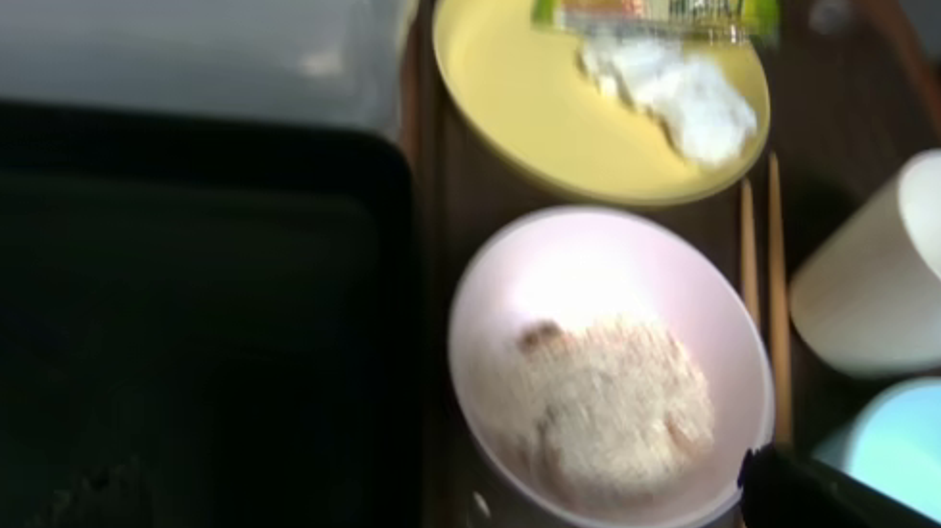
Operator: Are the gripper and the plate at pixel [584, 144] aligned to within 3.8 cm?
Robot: No
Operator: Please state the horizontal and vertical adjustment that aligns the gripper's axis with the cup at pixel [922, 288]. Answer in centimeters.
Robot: Move 17.1 cm right and 3.4 cm down.
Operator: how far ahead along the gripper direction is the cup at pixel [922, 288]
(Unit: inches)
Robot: 4.8 in from the fingertips.
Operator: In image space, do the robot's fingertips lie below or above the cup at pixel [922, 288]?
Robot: In the image, the robot's fingertips are below the cup at pixel [922, 288].
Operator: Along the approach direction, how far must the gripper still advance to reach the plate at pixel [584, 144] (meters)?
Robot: 0.244 m from the fingertips.
